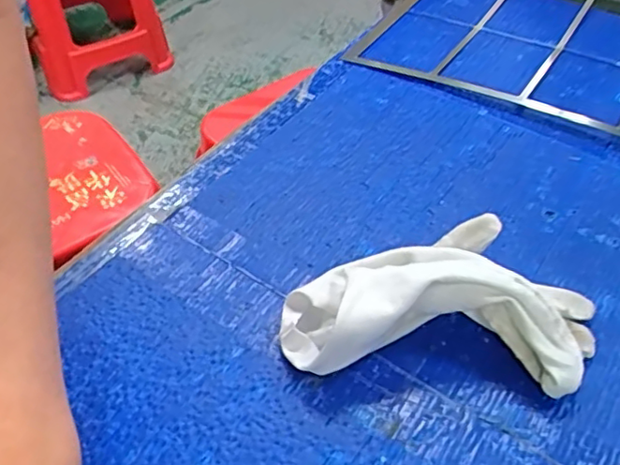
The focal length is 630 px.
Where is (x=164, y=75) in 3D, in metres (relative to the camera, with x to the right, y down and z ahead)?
(-0.473, -0.509, 2.037)

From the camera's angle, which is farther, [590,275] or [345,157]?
[345,157]

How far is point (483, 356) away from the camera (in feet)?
1.013

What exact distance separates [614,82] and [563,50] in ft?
0.162

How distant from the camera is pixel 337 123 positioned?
44.4 centimetres

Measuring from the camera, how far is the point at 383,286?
293mm

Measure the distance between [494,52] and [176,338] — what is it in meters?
0.343

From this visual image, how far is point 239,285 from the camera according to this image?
0.346 meters

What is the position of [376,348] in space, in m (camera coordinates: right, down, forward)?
(0.033, 0.057, 0.309)

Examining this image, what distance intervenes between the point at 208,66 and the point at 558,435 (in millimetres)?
1894

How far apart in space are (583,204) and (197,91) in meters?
1.697

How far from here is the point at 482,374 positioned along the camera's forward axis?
0.303 m

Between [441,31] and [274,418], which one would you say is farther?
[441,31]

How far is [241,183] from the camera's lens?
0.405 meters

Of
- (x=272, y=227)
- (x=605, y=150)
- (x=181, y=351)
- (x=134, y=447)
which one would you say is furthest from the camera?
(x=605, y=150)

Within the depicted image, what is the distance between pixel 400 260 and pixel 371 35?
0.931ft

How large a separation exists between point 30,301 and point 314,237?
16.4cm

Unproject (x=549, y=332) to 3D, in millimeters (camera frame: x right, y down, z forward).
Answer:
(110, 46, 289)

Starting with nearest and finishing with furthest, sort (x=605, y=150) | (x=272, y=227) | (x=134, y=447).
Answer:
(x=134, y=447)
(x=272, y=227)
(x=605, y=150)

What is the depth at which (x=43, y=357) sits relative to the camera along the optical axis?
25.1 cm

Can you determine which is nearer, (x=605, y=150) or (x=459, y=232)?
(x=459, y=232)

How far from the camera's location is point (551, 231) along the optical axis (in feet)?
1.209

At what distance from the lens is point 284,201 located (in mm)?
392
